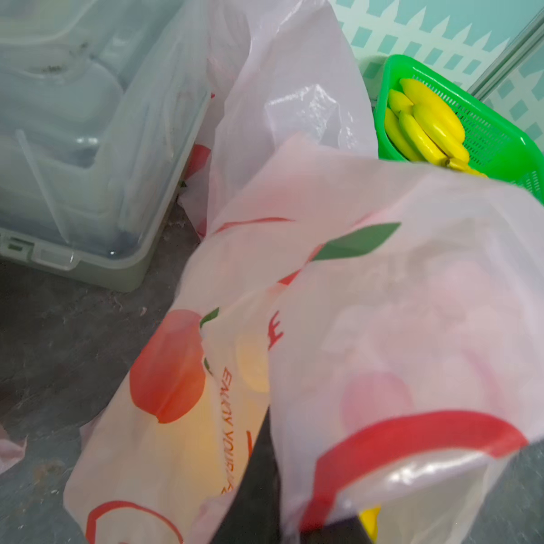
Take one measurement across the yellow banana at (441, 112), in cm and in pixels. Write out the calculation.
Real size ≈ 14.6 cm
Edge pixels: (403, 78), (465, 134)
Size in the image = sqrt((465 - 403)^2 + (134 - 78)^2) = 84 px
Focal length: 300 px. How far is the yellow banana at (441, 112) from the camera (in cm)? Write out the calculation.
Distance from the camera = focal length * real size / size in the image = 300 * 14.6 / 84 = 52.1 cm
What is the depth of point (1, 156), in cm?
15.0
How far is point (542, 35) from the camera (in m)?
0.619
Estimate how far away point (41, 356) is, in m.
0.277
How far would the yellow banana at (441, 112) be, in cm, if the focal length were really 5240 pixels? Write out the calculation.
Distance from the camera = focal length * real size / size in the image = 5240 * 14.6 / 84 = 910.8 cm
